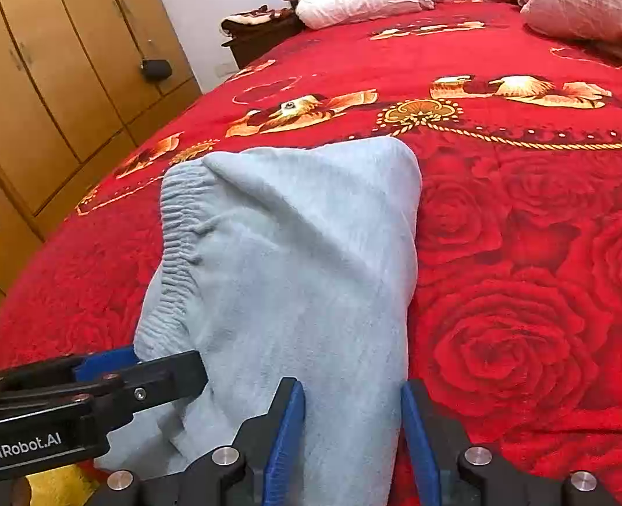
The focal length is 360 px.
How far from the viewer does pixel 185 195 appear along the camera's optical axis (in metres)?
0.178

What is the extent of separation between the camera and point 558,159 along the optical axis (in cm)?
20.3

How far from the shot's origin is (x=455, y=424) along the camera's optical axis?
8.3 centimetres

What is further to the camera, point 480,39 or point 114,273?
point 480,39

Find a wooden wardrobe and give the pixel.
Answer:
[34, 69]

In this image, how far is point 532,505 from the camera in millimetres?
52

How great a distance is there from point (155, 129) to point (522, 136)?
2.321m

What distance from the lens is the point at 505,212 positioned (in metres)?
0.183

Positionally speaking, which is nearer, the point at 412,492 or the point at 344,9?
the point at 412,492

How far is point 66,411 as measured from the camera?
8.3 cm

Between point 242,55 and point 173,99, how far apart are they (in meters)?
0.705

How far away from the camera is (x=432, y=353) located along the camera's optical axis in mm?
140

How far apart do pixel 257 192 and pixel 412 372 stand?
10.5 cm

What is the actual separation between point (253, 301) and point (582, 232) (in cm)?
17.3

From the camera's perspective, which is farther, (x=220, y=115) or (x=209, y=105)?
(x=209, y=105)

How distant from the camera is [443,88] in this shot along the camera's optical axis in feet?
1.150

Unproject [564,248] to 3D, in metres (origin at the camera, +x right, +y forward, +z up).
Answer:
(0.129, 0.151, 0.006)

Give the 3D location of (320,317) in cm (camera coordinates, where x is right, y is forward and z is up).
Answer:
(0.3, 13.0, -2.4)
